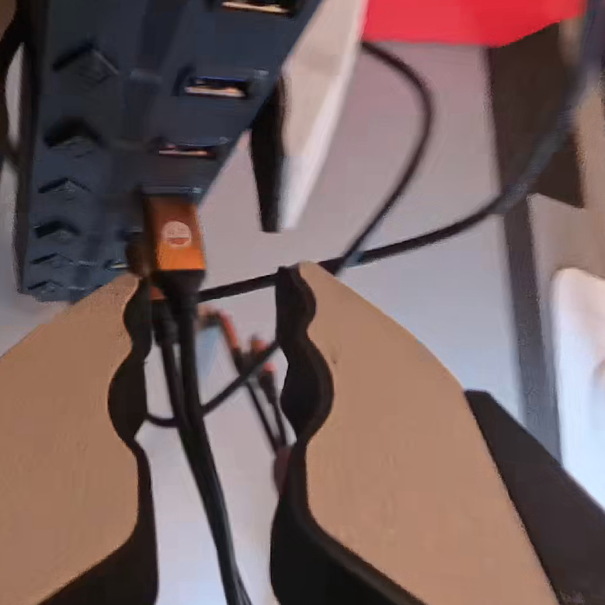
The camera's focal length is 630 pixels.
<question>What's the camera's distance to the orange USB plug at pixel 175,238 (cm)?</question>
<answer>roughly 14 cm</answer>
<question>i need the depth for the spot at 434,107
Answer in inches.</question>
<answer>roughly 18 in</answer>
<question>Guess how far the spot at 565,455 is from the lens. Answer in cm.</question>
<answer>roughly 49 cm</answer>
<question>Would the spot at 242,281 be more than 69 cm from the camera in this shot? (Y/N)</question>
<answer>N</answer>
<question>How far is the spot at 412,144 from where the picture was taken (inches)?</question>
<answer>roughly 17 in</answer>
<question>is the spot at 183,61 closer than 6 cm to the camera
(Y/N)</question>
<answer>N</answer>
